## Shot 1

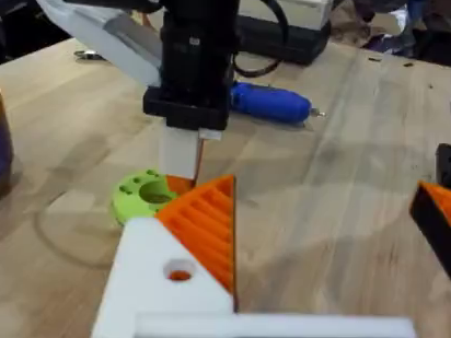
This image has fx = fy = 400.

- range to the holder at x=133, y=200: 39.4 cm
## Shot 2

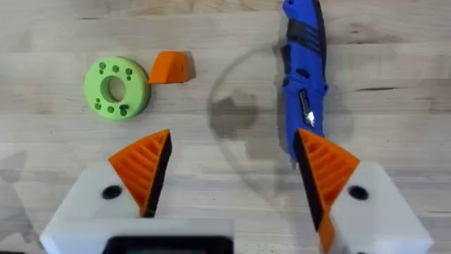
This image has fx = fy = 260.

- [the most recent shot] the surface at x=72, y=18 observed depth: 36.7 cm
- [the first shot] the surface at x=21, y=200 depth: 41.2 cm
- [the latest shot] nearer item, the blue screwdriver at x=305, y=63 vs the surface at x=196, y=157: the blue screwdriver at x=305, y=63
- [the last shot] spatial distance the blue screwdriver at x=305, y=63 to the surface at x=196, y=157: 20.0 cm
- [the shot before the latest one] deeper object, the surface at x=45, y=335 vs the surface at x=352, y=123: the surface at x=352, y=123
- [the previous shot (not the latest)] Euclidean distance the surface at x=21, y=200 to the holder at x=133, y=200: 12.0 cm
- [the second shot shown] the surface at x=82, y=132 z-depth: 39.7 cm
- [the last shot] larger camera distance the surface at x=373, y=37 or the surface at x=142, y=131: the surface at x=142, y=131
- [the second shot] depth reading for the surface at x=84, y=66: 37.7 cm
